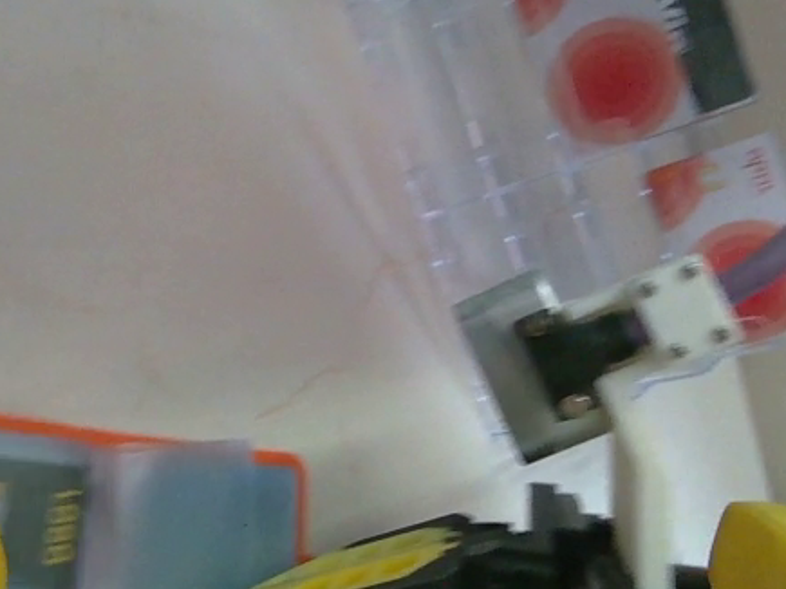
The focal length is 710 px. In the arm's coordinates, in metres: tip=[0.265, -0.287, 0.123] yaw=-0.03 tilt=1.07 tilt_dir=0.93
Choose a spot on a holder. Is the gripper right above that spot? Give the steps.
Holder: at (35, 441)
Spot straight below the gripper: (33, 542)
Offset right in the image: about -0.001 m
Offset up in the image: about 0.022 m
Image right, in the arm's axes = (cos(yaw), sin(yaw)) = (cos(-0.03), sin(-0.03)) = (1.000, -0.030)
Image up, in the arm's axes = (-sin(yaw), cos(yaw)) = (0.030, 1.000)
Move = offset right * image right + offset up * image up = -0.001 * (1.000, -0.030) + 0.022 * (0.030, 1.000) = (0.000, 0.022) m
New position = tip + move = (0.265, -0.287) + (0.000, 0.022) = (0.265, -0.265) m
Distance to move = sqrt(0.000^2 + 0.022^2) = 0.022 m
Lined up (within 0.02 m)? 0.022 >= 0.02, so no
